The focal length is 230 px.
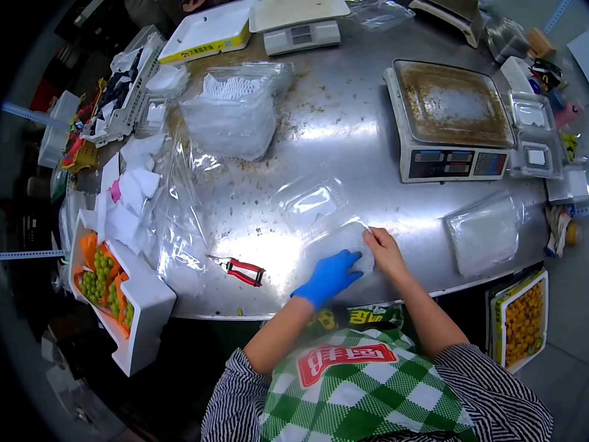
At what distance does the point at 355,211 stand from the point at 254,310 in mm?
364

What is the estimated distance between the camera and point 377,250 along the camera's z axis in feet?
1.40

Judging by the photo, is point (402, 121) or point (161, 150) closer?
point (402, 121)

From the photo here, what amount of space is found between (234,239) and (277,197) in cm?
15.7

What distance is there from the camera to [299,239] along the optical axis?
0.54m

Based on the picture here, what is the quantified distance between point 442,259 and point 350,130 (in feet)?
1.36

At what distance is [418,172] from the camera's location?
0.47m

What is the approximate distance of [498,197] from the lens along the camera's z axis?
1.423 feet

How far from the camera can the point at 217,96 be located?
47.2cm

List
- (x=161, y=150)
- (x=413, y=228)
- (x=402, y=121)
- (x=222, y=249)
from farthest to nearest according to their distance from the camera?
(x=161, y=150)
(x=222, y=249)
(x=413, y=228)
(x=402, y=121)

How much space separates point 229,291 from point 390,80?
0.69 metres

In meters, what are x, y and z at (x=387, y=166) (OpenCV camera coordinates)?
(0.228, -0.137, 0.517)

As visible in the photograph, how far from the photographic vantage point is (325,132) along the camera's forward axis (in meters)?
0.55

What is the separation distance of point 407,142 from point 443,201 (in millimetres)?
195

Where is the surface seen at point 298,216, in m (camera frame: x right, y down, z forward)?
(0.009, -0.010, 0.546)

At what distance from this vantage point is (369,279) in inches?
21.19

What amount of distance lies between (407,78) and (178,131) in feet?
2.13

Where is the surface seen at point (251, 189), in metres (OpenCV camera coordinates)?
(-0.112, -0.080, 0.573)

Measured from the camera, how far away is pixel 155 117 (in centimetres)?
65.3

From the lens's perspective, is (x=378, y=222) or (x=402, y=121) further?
(x=378, y=222)

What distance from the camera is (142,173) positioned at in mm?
627

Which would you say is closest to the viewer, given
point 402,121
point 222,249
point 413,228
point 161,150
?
point 402,121

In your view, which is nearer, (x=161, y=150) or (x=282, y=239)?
(x=282, y=239)
